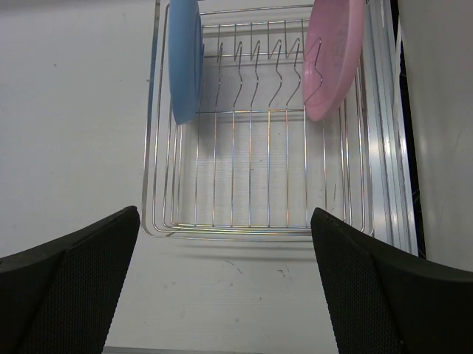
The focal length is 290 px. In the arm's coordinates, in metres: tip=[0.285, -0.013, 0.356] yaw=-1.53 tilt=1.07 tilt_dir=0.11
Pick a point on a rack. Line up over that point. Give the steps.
Rack: at (251, 222)
Going straight down, the gripper lands at: (260, 227)
Error right in the image ≈ -0.015 m
Error up in the image ≈ 0.010 m
Image right, in the arm's axes = (cos(yaw), sin(yaw)) = (cos(-1.53), sin(-1.53)) = (0.041, -0.999)
Image up, in the arm's axes = (-sin(yaw), cos(yaw)) = (0.999, 0.041)
Move = error right · image right + error up · image up = -0.015 · (0.041, -0.999) + 0.010 · (0.999, 0.041) = (0.009, 0.015) m
Target = tip + move = (0.285, -0.013) + (0.009, 0.015) = (0.294, 0.002) m
Distance to move = √(0.009² + 0.015²) = 0.017 m
Lined up before moving (within 0.02 m)? 0.017 < 0.02, so yes
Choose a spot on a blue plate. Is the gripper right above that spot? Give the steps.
Blue plate: at (185, 60)
Going straight down, the gripper lands at: (260, 227)
Error right in the image ≈ -0.078 m
Error up in the image ≈ 0.197 m
Image right, in the arm's axes = (cos(yaw), sin(yaw)) = (cos(-1.53), sin(-1.53)) = (0.041, -0.999)
Image up, in the arm's axes = (-sin(yaw), cos(yaw)) = (0.999, 0.041)
Move = error right · image right + error up · image up = -0.078 · (0.041, -0.999) + 0.197 · (0.999, 0.041) = (0.194, 0.086) m
Target = tip + move = (0.285, -0.013) + (0.194, 0.086) = (0.479, 0.073) m
Distance to move = √(0.194² + 0.086²) = 0.212 m
Lined up (within 0.02 m)? 0.212 ≥ 0.02, so no
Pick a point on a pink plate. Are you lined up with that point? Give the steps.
Pink plate: at (332, 55)
Going straight down, the gripper lands at: (260, 227)
Error right in the image ≈ 0.111 m
Error up in the image ≈ 0.237 m
Image right, in the arm's axes = (cos(yaw), sin(yaw)) = (cos(-1.53), sin(-1.53)) = (0.041, -0.999)
Image up, in the arm's axes = (-sin(yaw), cos(yaw)) = (0.999, 0.041)
Move = error right · image right + error up · image up = 0.111 · (0.041, -0.999) + 0.237 · (0.999, 0.041) = (0.241, -0.101) m
Target = tip + move = (0.285, -0.013) + (0.241, -0.101) = (0.526, -0.114) m
Distance to move = √(0.241² + (-0.101)²) = 0.261 m
Lined up (within 0.02 m)? 0.261 ≥ 0.02, so no
